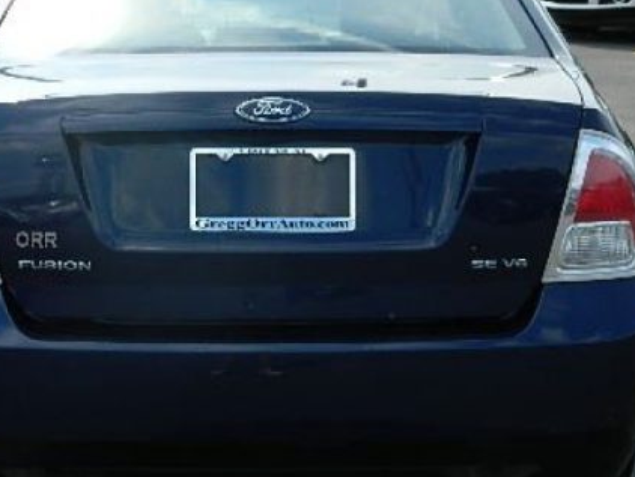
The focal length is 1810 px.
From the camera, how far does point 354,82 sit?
3922 mm

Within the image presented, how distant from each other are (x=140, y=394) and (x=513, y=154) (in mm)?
930

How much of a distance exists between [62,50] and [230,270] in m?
0.88

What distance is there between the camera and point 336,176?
3.74m

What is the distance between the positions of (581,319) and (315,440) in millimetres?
611

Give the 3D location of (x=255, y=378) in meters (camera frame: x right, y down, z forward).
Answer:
(-0.13, 0.28, 3.65)

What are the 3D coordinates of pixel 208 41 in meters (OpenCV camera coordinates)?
(-0.26, -0.48, 4.39)

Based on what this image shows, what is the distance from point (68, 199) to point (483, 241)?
0.86m

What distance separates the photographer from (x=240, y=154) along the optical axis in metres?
3.74

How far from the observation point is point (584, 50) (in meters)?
17.1

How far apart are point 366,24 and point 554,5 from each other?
44.1 ft

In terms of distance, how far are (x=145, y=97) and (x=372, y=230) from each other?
1.83ft

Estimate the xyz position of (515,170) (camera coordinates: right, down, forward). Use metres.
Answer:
(0.42, -0.14, 3.82)

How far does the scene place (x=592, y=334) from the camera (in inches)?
149

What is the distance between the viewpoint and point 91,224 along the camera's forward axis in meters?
3.71

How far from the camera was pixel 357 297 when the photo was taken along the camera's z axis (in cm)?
372

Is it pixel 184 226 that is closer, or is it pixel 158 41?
pixel 184 226

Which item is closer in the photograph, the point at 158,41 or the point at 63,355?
the point at 63,355

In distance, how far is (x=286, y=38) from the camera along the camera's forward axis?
445 cm

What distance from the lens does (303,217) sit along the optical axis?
373 cm
